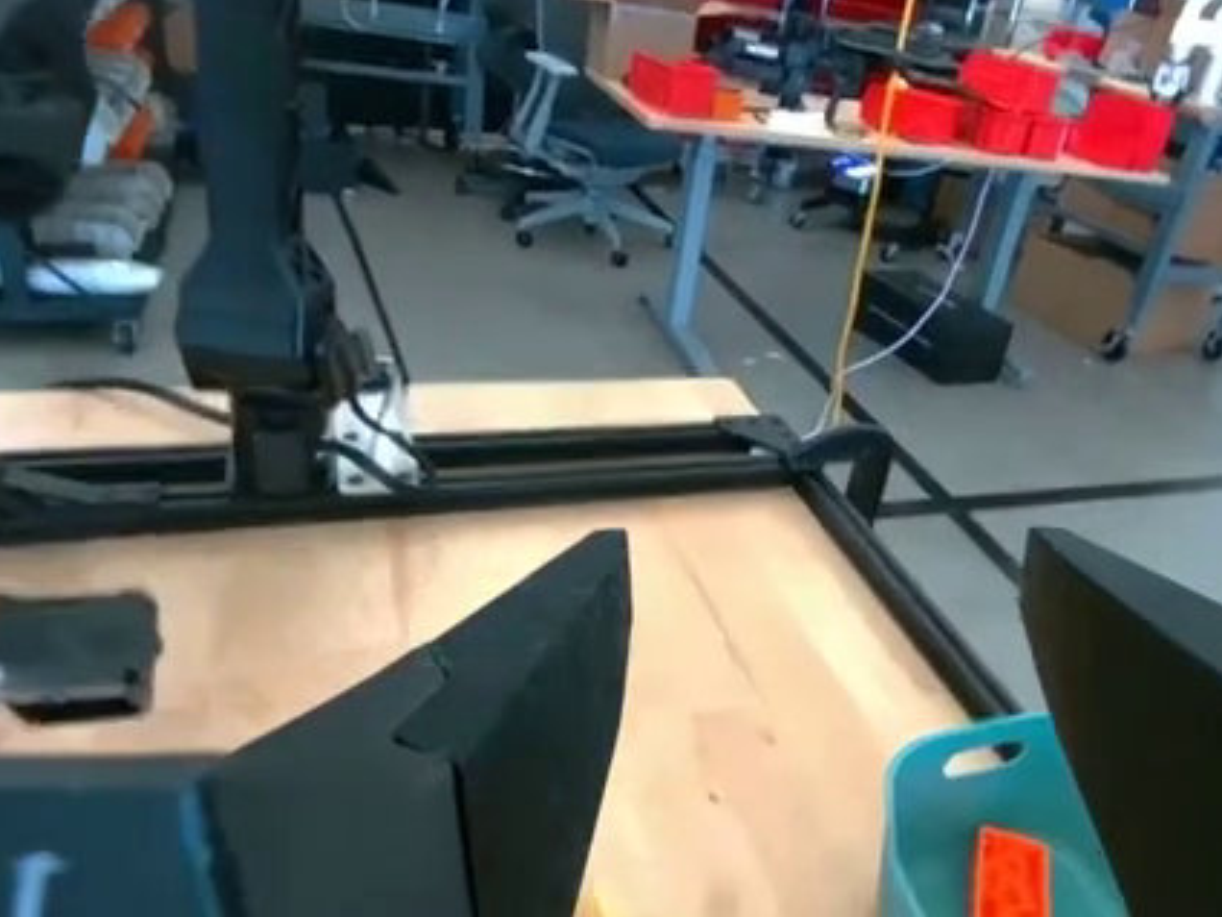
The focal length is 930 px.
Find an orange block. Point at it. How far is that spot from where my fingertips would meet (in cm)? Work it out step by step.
Where the fingertips would meet: pixel (826, 563), depth ~ 10.9 cm
Orange block: pixel (1010, 857), depth ~ 41.7 cm
Ahead = object depth - fingertip depth = 41.7 - 10.9 = 30.8 cm
Right of the fingertips ~ 11.3 cm
Down from the fingertips ~ 18.6 cm
Distance = sqrt(ahead**2 + right**2 + down**2) = sqrt(30.8**2 + 11.3**2 + 18.6**2) = 37.7 cm
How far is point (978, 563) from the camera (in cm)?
216.9
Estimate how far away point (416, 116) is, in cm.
410.4
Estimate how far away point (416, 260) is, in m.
3.187
